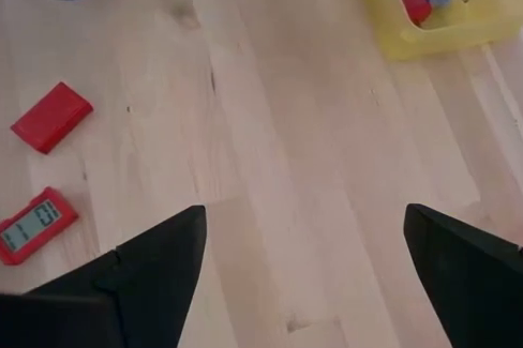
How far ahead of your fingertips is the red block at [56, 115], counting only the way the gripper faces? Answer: 21.7 centimeters
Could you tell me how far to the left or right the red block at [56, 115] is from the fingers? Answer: 21.4 centimeters to the left
